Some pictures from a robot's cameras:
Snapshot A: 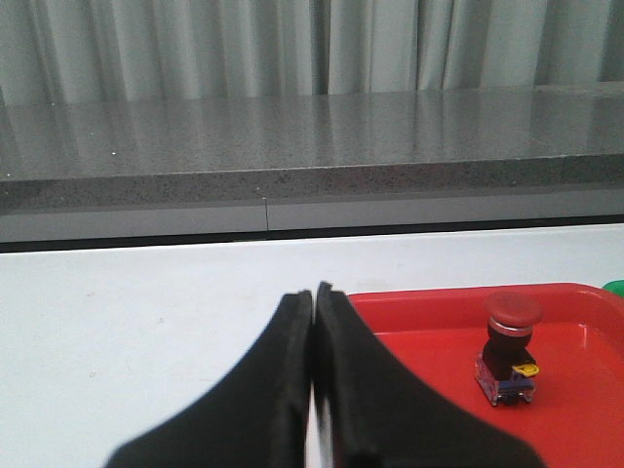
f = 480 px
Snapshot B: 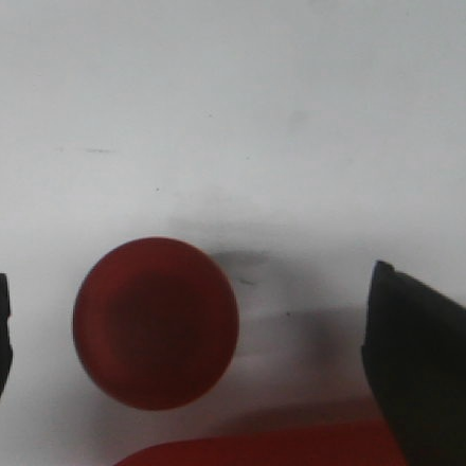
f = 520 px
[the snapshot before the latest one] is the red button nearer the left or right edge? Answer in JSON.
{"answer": "right"}

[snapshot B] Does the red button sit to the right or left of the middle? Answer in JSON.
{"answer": "left"}

